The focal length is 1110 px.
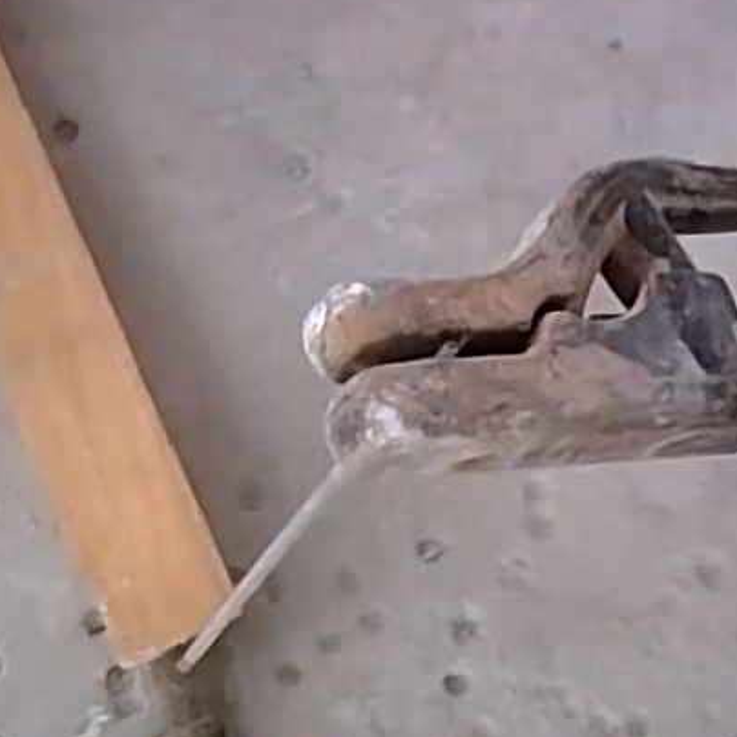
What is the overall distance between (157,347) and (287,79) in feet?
0.543

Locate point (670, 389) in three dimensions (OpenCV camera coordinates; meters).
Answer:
(0.075, 0.005, 0.283)

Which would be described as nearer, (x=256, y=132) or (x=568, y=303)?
(x=568, y=303)

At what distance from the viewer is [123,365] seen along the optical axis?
1.715ft

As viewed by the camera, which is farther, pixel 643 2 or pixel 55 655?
pixel 643 2

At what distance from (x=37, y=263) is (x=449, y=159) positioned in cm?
22.9

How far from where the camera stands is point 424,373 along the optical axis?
0.817 ft

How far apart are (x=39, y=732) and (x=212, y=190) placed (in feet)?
0.926

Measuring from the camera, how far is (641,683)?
581mm

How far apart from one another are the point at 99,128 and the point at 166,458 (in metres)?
0.183

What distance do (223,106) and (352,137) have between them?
72 millimetres

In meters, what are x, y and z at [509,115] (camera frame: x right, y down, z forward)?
(0.078, -0.141, 0.618)

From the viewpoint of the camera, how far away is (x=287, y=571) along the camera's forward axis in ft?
1.848

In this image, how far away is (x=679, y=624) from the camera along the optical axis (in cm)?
58.8

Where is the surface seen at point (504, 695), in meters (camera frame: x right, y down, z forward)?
(0.067, 0.163, 0.571)

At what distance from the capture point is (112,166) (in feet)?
1.881

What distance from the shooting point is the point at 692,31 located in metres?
0.647

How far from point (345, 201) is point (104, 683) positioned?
0.893 ft

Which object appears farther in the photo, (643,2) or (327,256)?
(643,2)

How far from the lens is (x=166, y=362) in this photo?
566 millimetres

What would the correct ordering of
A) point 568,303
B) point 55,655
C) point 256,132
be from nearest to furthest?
1. point 568,303
2. point 55,655
3. point 256,132

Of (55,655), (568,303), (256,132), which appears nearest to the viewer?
(568,303)

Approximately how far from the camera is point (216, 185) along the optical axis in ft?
1.908
